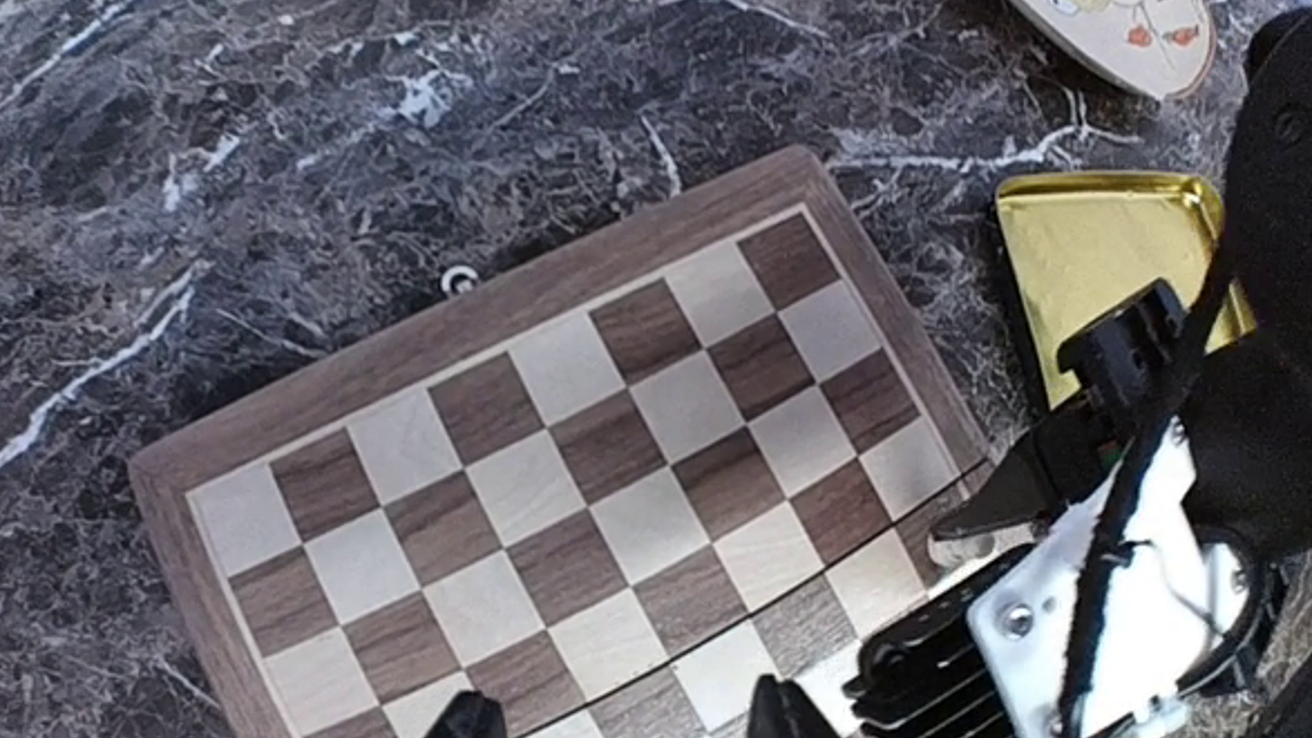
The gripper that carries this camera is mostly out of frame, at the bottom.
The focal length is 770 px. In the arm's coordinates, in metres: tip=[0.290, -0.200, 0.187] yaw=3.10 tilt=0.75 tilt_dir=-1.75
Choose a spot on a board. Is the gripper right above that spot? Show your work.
Board: at (633, 479)
Where the gripper would land: (569, 629)
Offset right in the image ≈ 0.022 m
Offset up in the image ≈ 0.050 m
Image right, in the arm's axes = (cos(yaw), sin(yaw)) = (cos(3.10), sin(3.10)) = (-0.999, 0.042)
Image up, in the arm's axes = (-sin(yaw), cos(yaw)) = (-0.042, -0.999)
Move = offset right × image right + offset up × image up = 0.022 × (-0.999, 0.042) + 0.050 × (-0.042, -0.999) = (-0.024, -0.049) m
New position = tip + move = (0.290, -0.200) + (-0.024, -0.049) = (0.266, -0.249) m
Distance to move = √((-0.024)² + (-0.049)²) = 0.055 m
Lined up (within 0.02 m)? 0.055 ≥ 0.02, so no
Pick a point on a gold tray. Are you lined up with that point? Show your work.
Gold tray: at (1089, 238)
Where the gripper would land: (569, 629)
Offset right in the image ≈ 0.254 m
Offset up in the image ≈ 0.157 m
Image right, in the arm's axes = (cos(yaw), sin(yaw)) = (cos(3.10), sin(3.10)) = (-0.999, 0.042)
Image up, in the arm's axes = (-sin(yaw), cos(yaw)) = (-0.042, -0.999)
Move = offset right × image right + offset up × image up = 0.254 × (-0.999, 0.042) + 0.157 × (-0.042, -0.999) = (-0.260, -0.146) m
New position = tip + move = (0.290, -0.200) + (-0.260, -0.146) = (0.030, -0.346) m
Distance to move = √((-0.260)² + (-0.146)²) = 0.298 m
Lined up (within 0.02 m)? 0.298 ≥ 0.02, so no
